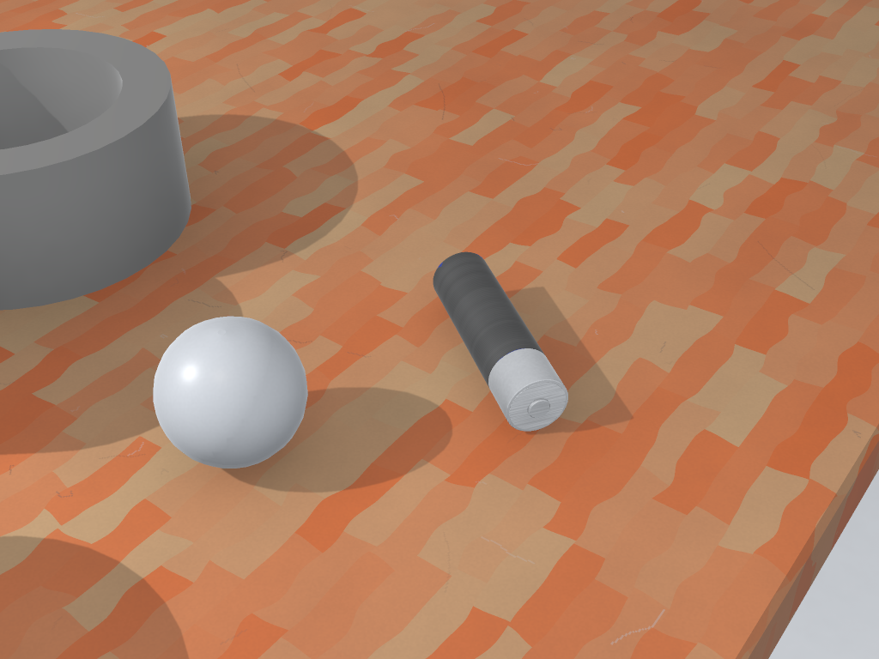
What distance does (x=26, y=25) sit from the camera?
0.54 m

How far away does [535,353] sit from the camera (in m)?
0.31

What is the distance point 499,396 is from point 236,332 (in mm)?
74

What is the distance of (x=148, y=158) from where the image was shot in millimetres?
360

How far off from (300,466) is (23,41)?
0.678 feet

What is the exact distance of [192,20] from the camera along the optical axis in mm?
539

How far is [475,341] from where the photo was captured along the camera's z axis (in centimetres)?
32.2

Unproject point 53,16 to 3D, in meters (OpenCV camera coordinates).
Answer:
(-0.187, -0.151, 0.543)

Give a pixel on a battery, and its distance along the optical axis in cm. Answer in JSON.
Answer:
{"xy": [500, 343], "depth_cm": 31.4}

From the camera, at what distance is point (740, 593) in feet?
0.88

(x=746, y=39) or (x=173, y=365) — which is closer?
(x=173, y=365)

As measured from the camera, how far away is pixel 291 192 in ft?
1.35

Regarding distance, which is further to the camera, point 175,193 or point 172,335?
point 175,193

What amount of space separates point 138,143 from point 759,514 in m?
0.22

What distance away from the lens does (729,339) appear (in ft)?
1.13

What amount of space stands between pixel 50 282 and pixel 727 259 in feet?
0.72

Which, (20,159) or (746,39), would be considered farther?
(746,39)

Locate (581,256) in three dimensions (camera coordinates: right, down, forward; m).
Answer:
(0.048, -0.024, 0.379)
